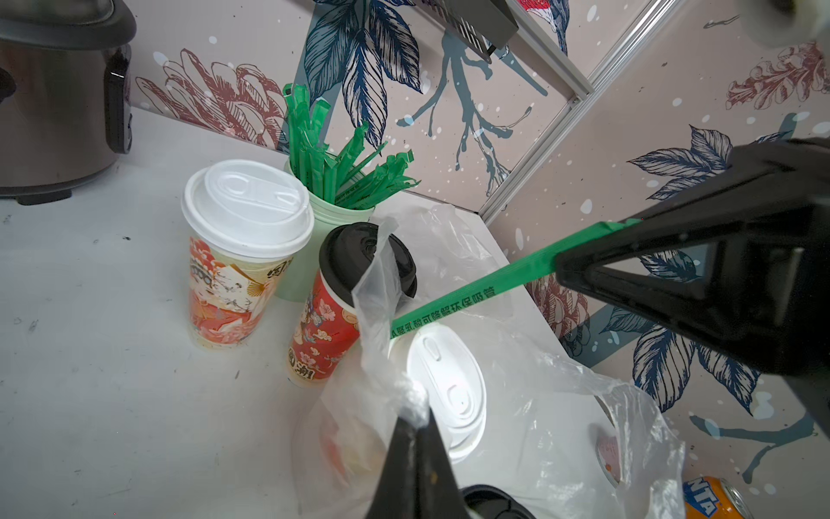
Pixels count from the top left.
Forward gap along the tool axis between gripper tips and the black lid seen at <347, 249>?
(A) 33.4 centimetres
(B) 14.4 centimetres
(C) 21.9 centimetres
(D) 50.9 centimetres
(B)
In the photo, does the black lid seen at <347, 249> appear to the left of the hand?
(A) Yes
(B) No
(A)
